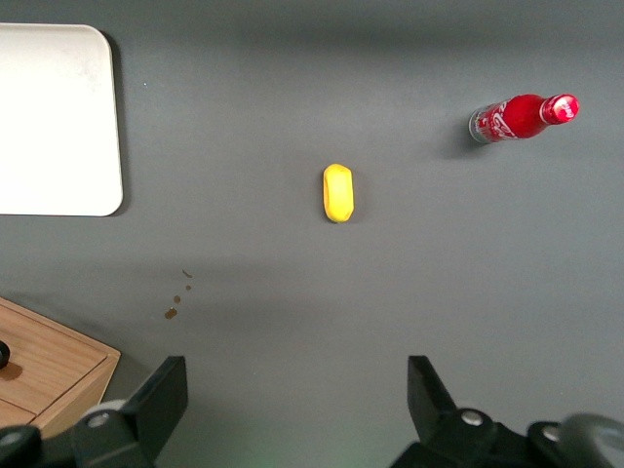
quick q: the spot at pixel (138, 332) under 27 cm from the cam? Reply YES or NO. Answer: NO
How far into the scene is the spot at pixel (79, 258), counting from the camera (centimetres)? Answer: Roughly 58.4 cm from the viewpoint.
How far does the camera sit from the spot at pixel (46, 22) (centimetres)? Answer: Estimated at 52.0 cm.
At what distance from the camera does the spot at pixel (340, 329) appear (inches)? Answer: I'd estimate 23.8 in.
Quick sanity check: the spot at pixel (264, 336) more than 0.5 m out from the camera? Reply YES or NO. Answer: YES
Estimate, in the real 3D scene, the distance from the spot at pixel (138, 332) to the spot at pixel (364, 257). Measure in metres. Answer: Somewhere around 0.384 m.
